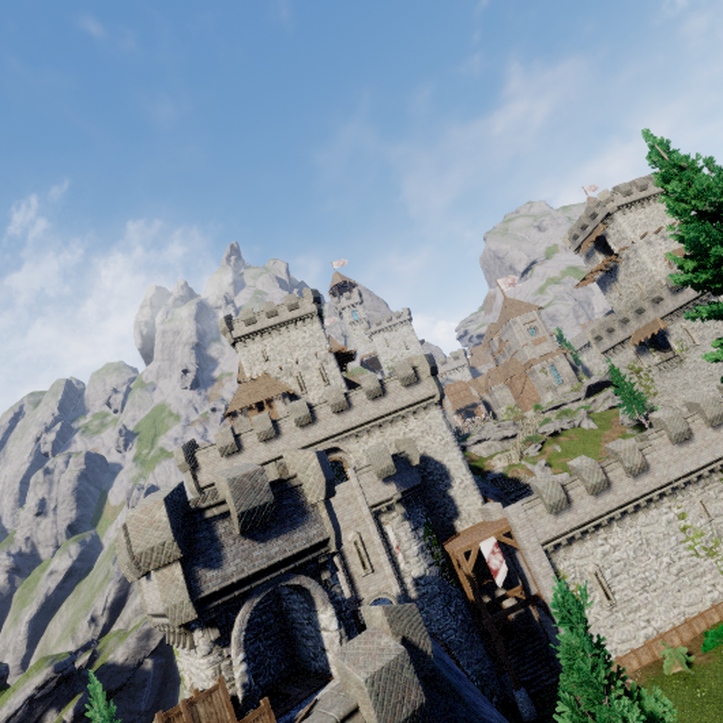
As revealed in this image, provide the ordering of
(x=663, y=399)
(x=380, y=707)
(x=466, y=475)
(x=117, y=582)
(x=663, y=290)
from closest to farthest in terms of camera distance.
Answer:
1. (x=380, y=707)
2. (x=466, y=475)
3. (x=663, y=290)
4. (x=663, y=399)
5. (x=117, y=582)

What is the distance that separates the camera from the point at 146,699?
197ft

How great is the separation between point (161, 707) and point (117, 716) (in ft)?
20.2

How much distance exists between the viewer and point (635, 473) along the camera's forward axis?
27505mm

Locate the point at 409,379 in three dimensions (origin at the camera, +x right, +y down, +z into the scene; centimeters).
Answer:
(395, 155, 3540)

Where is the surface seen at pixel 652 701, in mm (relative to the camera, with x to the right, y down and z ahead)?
(5826, 6818, 8404)

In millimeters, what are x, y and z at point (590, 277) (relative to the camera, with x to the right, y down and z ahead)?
(33602, -12177, 62863)

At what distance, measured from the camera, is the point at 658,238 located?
55.6 m

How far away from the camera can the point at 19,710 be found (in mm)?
49082

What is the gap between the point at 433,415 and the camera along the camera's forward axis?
3529cm

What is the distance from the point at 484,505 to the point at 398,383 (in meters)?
11.6

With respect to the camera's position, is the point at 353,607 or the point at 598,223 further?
the point at 598,223

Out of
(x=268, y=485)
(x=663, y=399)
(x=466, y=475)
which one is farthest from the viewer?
(x=663, y=399)

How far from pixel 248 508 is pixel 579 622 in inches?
393

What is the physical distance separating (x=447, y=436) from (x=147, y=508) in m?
25.4

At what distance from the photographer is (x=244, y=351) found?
4934 centimetres

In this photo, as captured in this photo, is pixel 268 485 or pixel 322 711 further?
pixel 268 485

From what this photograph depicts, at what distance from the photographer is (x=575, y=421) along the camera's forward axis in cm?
6243

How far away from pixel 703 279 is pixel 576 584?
21.6 meters

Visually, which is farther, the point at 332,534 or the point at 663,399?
the point at 663,399

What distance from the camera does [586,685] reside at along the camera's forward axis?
8.06 m

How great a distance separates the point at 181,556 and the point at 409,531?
18932 mm

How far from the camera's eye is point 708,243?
11.7 meters
